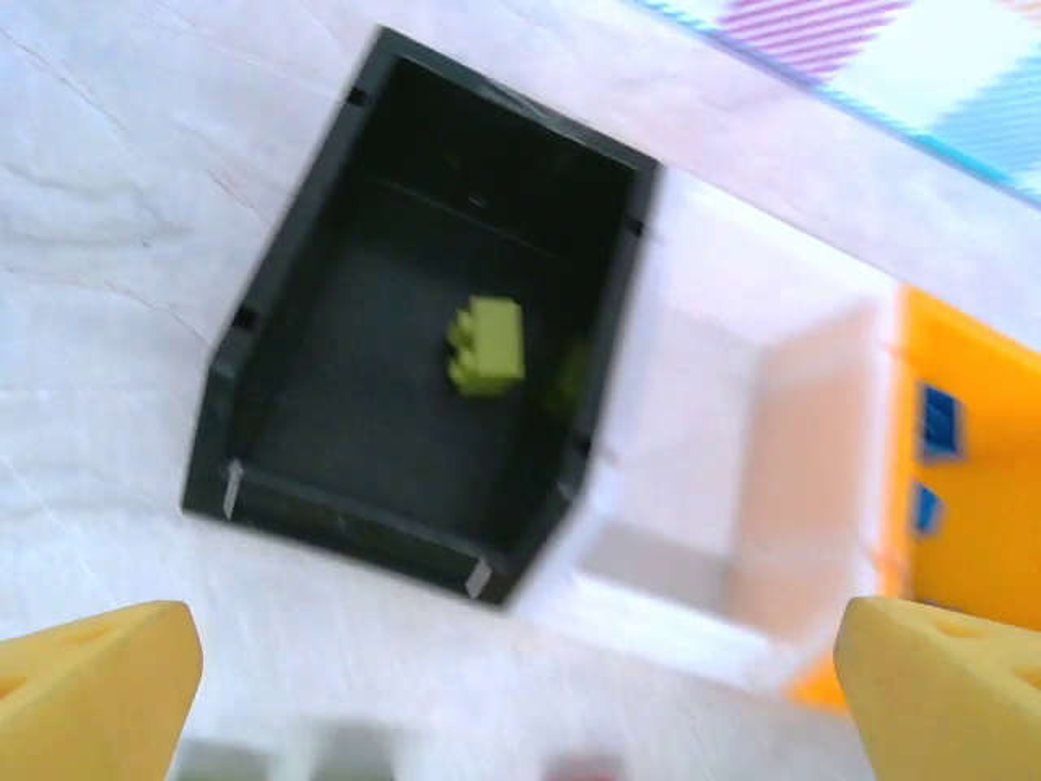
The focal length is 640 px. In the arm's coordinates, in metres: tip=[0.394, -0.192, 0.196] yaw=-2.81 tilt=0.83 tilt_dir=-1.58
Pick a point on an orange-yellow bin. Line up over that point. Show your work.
Orange-yellow bin: at (993, 521)
Where the gripper would land: (359, 614)
Error right in the image ≈ 0.303 m
Error up in the image ≈ 0.038 m
Image right, in the arm's axes = (cos(yaw), sin(yaw)) = (cos(-2.81), sin(-2.81)) = (-0.946, -0.326)
Image up, in the arm's axes = (-sin(yaw), cos(yaw)) = (0.326, -0.946)
Move = error right × image right + error up × image up = 0.303 × (-0.946, -0.326) + 0.038 × (0.326, -0.946) = (-0.274, -0.135) m
Target = tip + move = (0.394, -0.192) + (-0.274, -0.135) = (0.120, -0.327) m
Length of the move = √((-0.274)² + (-0.135)²) = 0.305 m
Already lined up (within 0.02 m)? 0.305 ≥ 0.02, so no
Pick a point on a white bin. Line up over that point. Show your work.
White bin: at (716, 407)
Where the gripper would land: (359, 614)
Error right in the image ≈ 0.171 m
Error up in the image ≈ 0.097 m
Image right, in the arm's axes = (cos(yaw), sin(yaw)) = (cos(-2.81), sin(-2.81)) = (-0.946, -0.326)
Image up, in the arm's axes = (-sin(yaw), cos(yaw)) = (0.326, -0.946)
Move = error right × image right + error up × image up = 0.171 × (-0.946, -0.326) + 0.097 × (0.326, -0.946) = (-0.130, -0.148) m
Target = tip + move = (0.394, -0.192) + (-0.130, -0.148) = (0.264, -0.340) m
Length of the move = √((-0.130)² + (-0.148)²) = 0.197 m
Already lined up (within 0.02 m)? 0.197 ≥ 0.02, so no
